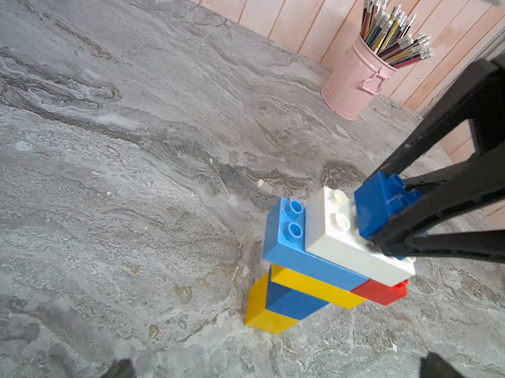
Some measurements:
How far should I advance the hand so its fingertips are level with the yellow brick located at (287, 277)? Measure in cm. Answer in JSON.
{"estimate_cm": 6.3}
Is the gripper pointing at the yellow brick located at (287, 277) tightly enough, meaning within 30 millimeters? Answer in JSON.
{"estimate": true}
